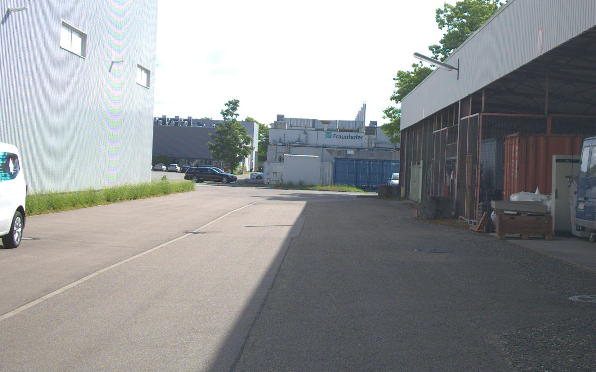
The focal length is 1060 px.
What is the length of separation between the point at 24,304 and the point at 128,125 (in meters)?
40.3

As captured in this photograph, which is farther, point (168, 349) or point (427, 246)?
point (427, 246)

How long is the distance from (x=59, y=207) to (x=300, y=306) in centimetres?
1922

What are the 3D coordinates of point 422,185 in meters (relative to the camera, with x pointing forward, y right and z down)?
(54.98, 6.50, 0.19)

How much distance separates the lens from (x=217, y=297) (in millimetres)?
12574

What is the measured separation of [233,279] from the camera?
14523mm

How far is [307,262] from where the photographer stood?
17214mm

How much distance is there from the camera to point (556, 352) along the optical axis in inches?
357

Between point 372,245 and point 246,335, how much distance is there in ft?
37.6

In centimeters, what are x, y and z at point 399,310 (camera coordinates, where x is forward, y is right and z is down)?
(1169, 114, 140)

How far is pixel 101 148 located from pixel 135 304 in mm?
34709

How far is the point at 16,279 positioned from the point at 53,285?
609 millimetres

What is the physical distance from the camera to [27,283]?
44.1ft

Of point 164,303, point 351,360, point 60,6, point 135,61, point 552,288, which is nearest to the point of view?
point 351,360

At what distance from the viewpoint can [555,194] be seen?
27.4 metres

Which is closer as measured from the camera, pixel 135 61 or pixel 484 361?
pixel 484 361

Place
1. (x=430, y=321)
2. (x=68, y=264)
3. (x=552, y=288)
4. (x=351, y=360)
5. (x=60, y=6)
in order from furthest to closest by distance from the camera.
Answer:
(x=60, y=6) → (x=68, y=264) → (x=552, y=288) → (x=430, y=321) → (x=351, y=360)

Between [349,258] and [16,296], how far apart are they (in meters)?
7.25

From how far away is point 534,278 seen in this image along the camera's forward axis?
15.6 metres

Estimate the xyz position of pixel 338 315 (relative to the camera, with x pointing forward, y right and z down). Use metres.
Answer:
(11.15, 0.44, 1.39)

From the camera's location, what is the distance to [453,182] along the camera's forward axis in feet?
134

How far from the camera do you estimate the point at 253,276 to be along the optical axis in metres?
15.0

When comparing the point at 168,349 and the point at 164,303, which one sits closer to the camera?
the point at 168,349
